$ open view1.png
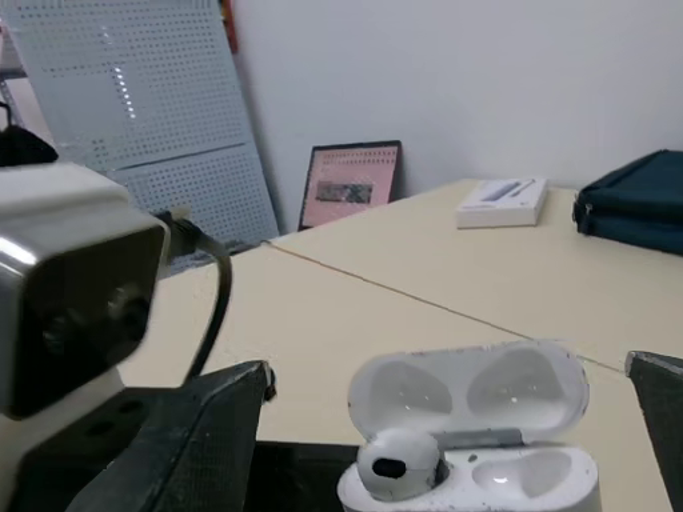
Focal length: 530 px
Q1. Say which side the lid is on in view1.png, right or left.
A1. right

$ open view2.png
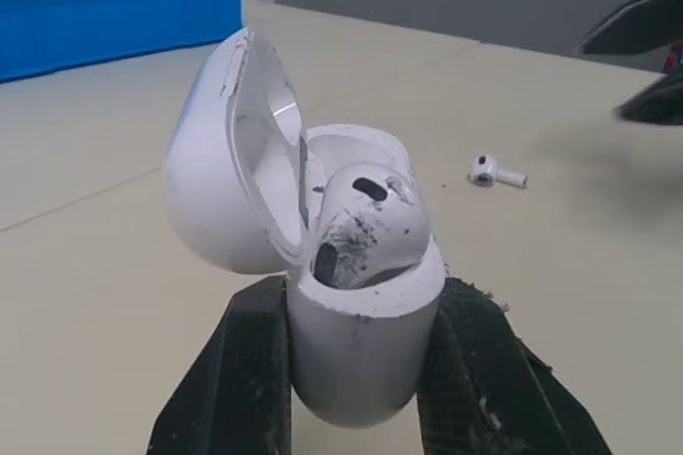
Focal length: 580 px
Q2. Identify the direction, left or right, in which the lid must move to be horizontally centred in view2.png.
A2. right

